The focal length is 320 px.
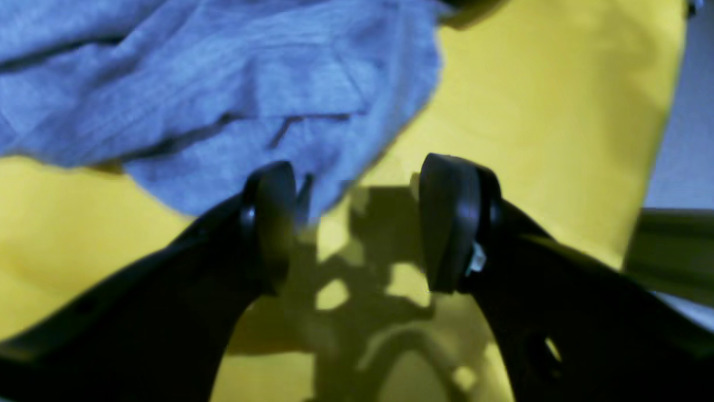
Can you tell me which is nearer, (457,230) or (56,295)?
(457,230)

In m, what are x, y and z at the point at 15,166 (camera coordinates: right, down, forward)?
(-0.174, -0.018, 0.162)

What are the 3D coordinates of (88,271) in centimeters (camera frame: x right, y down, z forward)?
(-13.4, 3.5, 15.9)

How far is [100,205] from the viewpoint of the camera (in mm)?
161

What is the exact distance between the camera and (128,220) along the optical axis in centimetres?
16.2

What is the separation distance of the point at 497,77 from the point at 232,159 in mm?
151

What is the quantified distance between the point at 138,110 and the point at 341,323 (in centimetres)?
14.4

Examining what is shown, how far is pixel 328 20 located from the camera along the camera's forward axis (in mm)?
163

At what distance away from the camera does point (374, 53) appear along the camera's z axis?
16.4cm

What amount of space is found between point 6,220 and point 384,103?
0.20 metres

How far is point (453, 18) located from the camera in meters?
0.18

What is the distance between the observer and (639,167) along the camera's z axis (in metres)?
0.18

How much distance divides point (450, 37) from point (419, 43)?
0.082ft

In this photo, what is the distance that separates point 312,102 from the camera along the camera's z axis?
6.31 inches

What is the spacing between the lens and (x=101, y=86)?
15.9cm

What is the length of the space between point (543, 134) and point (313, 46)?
5.27 inches

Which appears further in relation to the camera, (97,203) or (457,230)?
(97,203)

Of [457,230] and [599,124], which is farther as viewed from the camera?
[599,124]

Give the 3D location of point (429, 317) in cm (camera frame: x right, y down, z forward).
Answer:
(3.8, 6.0, 16.2)

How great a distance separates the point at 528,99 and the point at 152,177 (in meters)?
0.20

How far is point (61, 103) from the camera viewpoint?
0.16m
